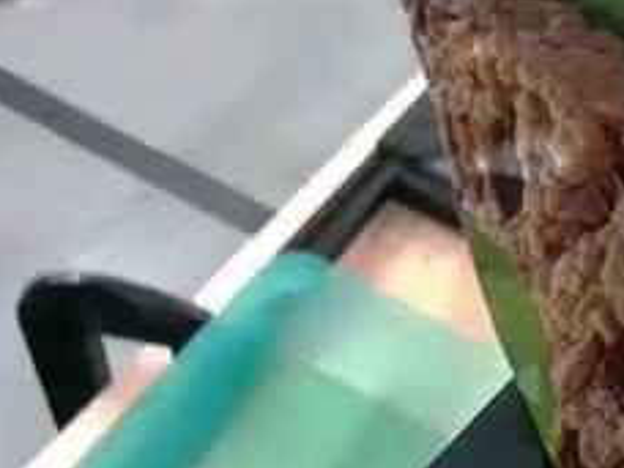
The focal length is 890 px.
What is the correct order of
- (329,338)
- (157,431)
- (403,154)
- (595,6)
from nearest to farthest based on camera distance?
(595,6) < (157,431) < (329,338) < (403,154)

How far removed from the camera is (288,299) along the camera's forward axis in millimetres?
397

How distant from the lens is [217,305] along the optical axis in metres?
0.402

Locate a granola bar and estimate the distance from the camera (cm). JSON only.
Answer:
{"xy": [584, 130], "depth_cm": 7.6}

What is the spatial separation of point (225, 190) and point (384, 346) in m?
1.335

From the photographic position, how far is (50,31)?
6.684 ft

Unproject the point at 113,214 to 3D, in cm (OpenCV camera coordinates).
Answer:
(-33.6, -3.2, 169.2)

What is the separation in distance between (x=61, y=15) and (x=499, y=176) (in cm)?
211.1

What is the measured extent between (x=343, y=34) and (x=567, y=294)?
203.2cm

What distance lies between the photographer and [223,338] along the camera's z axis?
0.378 metres

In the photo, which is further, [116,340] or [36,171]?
[36,171]

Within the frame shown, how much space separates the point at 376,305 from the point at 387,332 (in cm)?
1.4

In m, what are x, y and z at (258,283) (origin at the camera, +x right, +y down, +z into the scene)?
(-0.020, 0.021, 0.389)

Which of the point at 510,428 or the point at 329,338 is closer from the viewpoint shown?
the point at 510,428

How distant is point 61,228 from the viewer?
5.466ft

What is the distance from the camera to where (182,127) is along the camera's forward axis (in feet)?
6.054

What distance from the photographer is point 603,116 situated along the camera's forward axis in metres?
0.075

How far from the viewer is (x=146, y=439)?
361 millimetres
